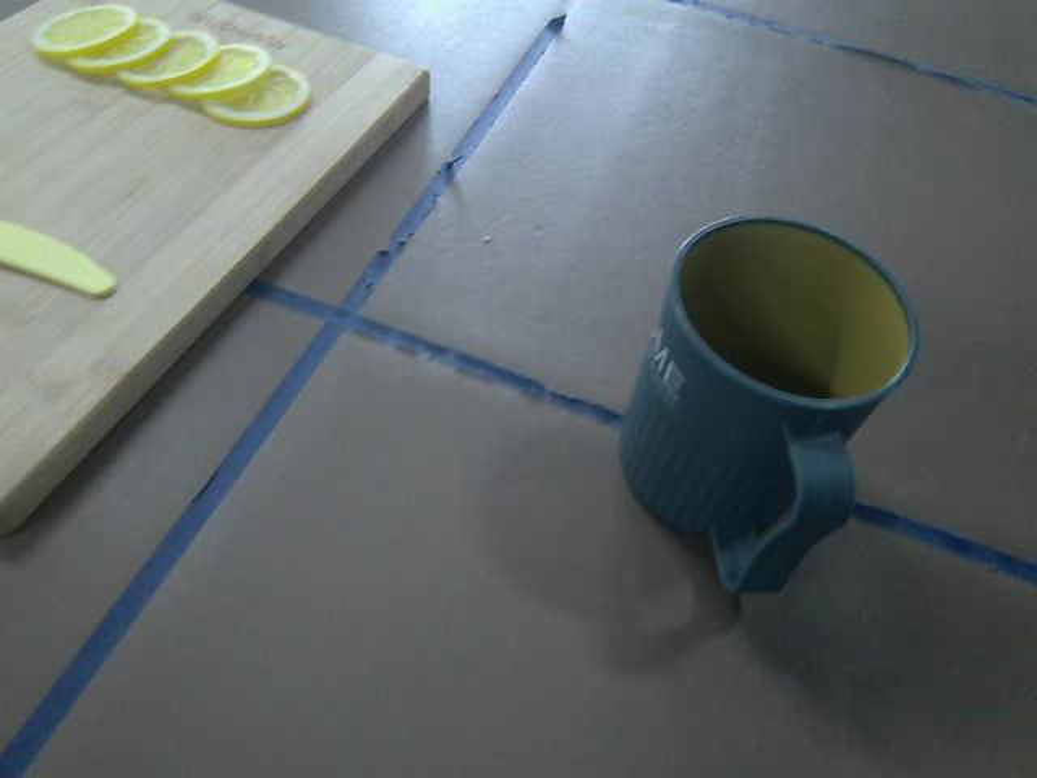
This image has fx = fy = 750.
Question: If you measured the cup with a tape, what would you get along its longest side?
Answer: ~4.7 in

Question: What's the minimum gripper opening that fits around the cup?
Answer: ~2.8 in

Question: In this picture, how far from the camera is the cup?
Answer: ~11.8 in

